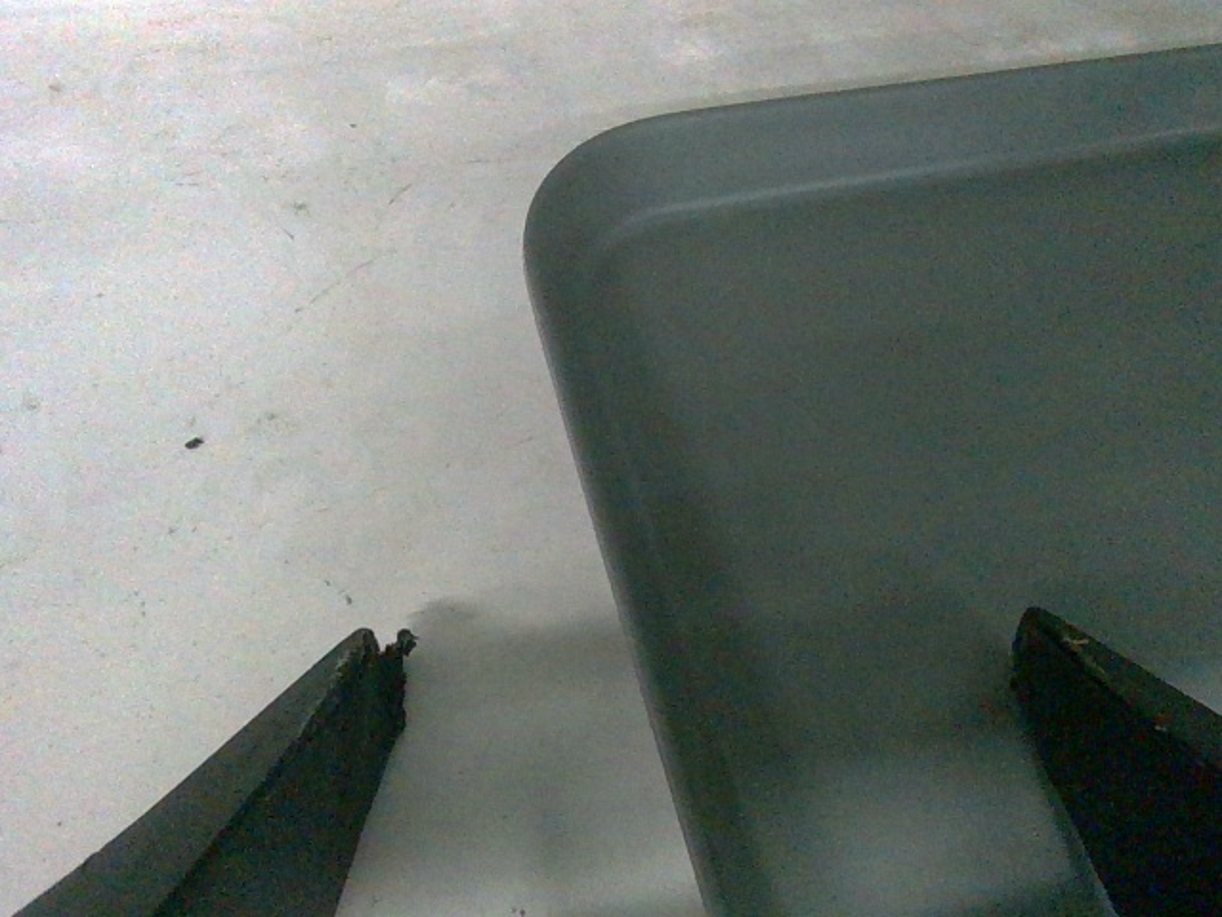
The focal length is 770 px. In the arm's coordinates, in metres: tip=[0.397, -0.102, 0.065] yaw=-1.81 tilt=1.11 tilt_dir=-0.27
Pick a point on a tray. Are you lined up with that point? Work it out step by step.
Tray: at (898, 480)
Going straight down, the gripper lands at: (687, 657)
Gap right in the picture ~ 0.035 m
Gap up in the picture ~ 0.028 m
Picture right, in the arm's axes = (cos(yaw), sin(yaw)) = (cos(-1.81), sin(-1.81)) = (-0.237, -0.972)
Picture up, in the arm's axes = (-sin(yaw), cos(yaw)) = (0.972, -0.237)
Move = gap right * picture right + gap up * picture up = 0.035 * (-0.237, -0.972) + 0.028 * (0.972, -0.237) = (0.019, -0.041) m
Goal = tip + move = (0.397, -0.102) + (0.019, -0.041) = (0.416, -0.143) m
Distance to move = sqrt(0.019**2 + (-0.041)**2) = 0.045 m
Lined up (within 0.02 m)? 0.045 >= 0.02, so no
